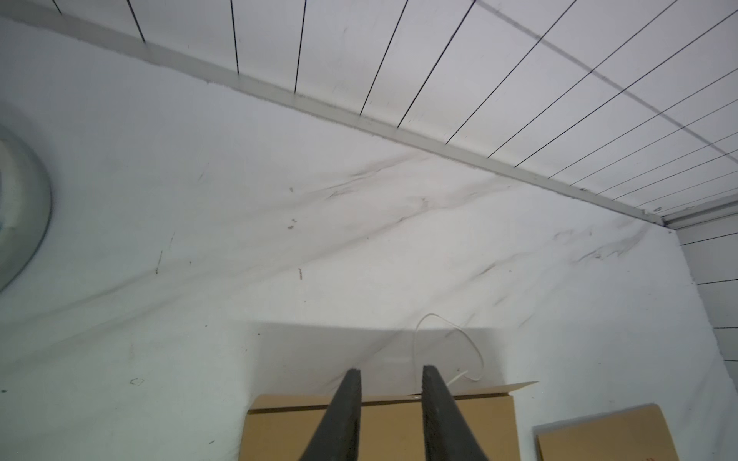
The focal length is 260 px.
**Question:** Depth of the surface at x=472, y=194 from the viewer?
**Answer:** Its depth is about 13.0 inches.

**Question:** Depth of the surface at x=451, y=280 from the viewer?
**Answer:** Its depth is about 10.8 inches.

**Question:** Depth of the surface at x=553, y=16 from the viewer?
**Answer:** Its depth is about 8.8 inches.

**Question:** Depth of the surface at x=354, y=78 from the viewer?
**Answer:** Its depth is about 11.1 inches.

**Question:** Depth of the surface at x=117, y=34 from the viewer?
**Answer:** Its depth is about 8.5 inches.

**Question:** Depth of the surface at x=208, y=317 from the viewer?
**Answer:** Its depth is about 7.1 inches.

